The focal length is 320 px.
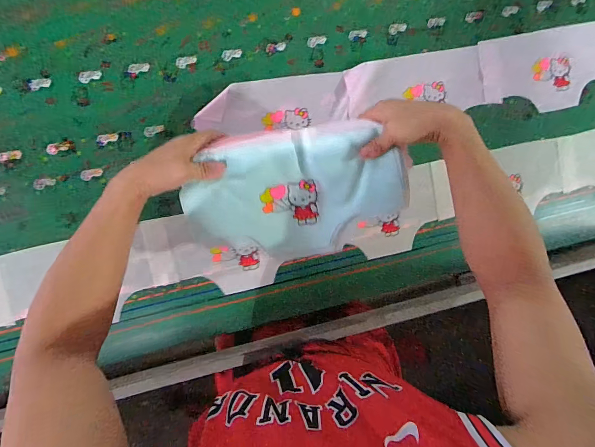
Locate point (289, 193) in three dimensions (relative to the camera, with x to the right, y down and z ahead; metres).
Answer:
(-0.011, -0.043, 0.459)

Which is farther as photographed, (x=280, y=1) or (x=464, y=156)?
(x=280, y=1)

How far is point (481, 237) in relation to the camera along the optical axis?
403 mm

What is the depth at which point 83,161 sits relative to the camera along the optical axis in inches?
20.82

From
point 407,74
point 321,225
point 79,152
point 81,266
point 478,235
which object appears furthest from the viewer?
point 407,74

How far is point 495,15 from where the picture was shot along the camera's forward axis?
1.997ft

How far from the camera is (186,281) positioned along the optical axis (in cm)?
56.7

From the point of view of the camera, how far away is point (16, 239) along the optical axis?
0.523 metres

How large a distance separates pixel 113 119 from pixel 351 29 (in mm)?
440

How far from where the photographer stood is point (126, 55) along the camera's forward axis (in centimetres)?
52.2

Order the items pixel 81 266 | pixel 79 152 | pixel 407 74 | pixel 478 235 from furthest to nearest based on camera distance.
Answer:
pixel 407 74, pixel 79 152, pixel 478 235, pixel 81 266

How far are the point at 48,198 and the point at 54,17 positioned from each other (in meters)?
0.287

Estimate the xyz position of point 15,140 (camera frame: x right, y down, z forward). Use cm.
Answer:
(-45.0, -13.2, 50.9)

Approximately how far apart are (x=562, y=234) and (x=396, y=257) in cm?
42.6

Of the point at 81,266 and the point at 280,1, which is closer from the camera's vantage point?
the point at 81,266

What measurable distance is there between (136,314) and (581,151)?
898mm

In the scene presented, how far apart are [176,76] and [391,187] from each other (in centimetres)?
40.0

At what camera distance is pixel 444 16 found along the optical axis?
587mm

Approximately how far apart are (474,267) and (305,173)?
258 millimetres

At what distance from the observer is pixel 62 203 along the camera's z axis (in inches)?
20.88

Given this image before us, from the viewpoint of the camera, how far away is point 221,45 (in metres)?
0.544

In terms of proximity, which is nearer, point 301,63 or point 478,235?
point 478,235

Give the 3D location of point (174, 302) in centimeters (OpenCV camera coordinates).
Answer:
(-21.6, 13.9, 55.9)
